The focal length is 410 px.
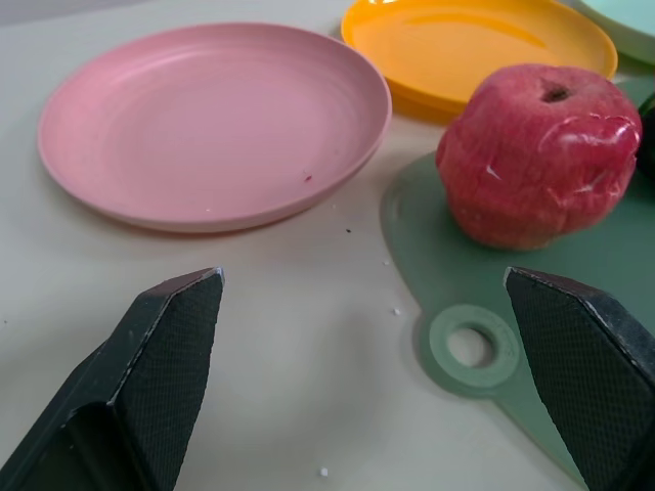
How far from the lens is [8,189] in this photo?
0.21 metres

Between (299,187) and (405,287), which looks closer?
(405,287)

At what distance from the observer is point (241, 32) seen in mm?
294

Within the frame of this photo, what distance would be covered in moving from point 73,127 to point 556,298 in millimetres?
259

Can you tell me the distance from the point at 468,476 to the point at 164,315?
4.52 inches

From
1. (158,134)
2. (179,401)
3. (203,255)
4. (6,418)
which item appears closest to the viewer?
(179,401)

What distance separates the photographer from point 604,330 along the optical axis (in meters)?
0.07

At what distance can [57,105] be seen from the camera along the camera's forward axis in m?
0.23

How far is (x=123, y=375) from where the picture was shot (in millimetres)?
59

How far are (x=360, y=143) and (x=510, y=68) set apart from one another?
8.8 cm

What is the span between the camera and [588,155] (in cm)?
14.2

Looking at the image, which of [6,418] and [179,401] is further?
[6,418]

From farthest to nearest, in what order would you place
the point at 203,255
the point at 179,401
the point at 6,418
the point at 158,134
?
the point at 158,134 > the point at 203,255 > the point at 6,418 > the point at 179,401

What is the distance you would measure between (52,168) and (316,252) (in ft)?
0.45

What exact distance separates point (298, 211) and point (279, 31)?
16.8 centimetres

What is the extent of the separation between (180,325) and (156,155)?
0.18 m

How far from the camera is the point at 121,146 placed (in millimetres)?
233

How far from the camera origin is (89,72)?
25.1 cm

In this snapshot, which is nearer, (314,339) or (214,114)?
(314,339)

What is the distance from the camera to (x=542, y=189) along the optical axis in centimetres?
14.8

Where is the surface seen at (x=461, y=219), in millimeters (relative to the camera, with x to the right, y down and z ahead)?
(59, -12, 178)

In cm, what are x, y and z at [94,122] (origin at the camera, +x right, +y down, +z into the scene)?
(-14.1, -7.6, 24.2)

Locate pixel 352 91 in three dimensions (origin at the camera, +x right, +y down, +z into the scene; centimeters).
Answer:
(1.6, -10.1, 26.1)
